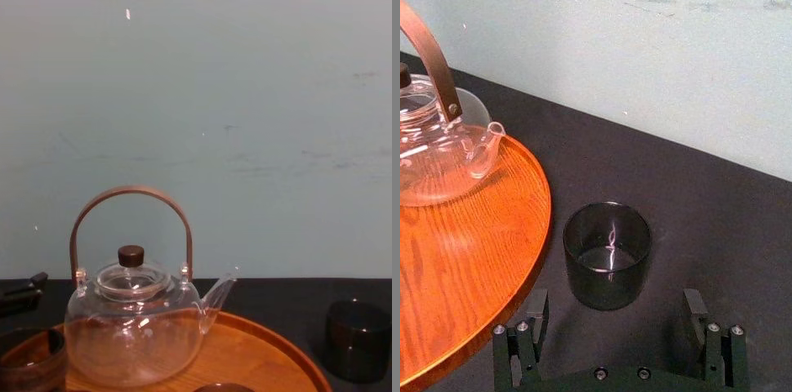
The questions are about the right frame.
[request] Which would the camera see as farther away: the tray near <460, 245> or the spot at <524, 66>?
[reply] the spot at <524, 66>
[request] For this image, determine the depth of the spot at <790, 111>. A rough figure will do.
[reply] 33 centimeters
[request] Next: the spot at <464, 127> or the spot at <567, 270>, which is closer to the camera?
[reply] the spot at <567, 270>
